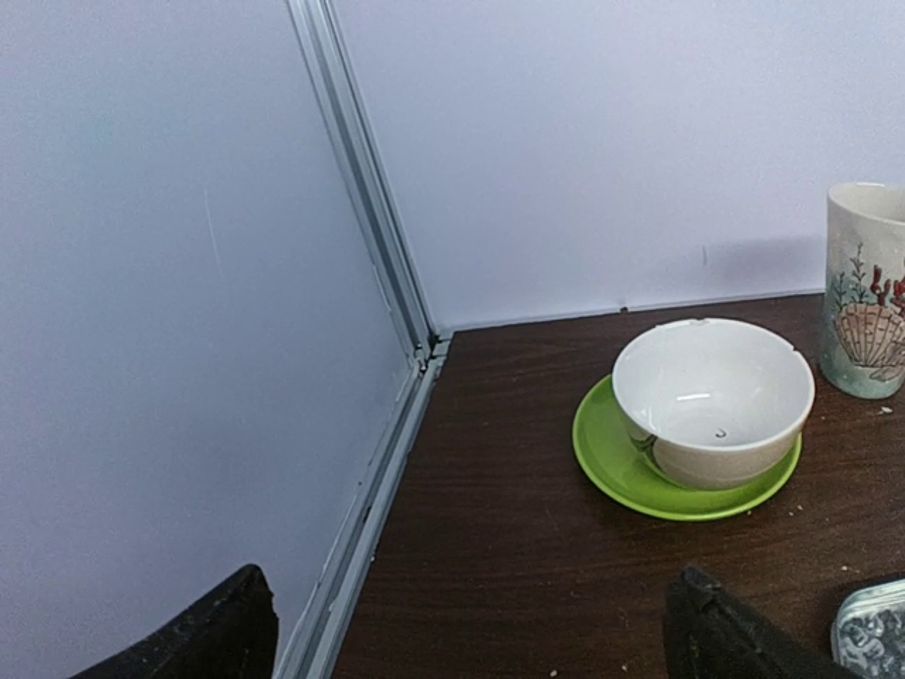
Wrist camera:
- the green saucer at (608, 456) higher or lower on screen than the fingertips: Higher.
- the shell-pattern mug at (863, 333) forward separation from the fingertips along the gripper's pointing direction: 0.16 m.
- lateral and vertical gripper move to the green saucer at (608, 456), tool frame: 0.09 m to the right; 0.09 m down.
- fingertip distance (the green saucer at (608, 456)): 0.21 m.
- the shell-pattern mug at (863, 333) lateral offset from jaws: 0.26 m to the right.
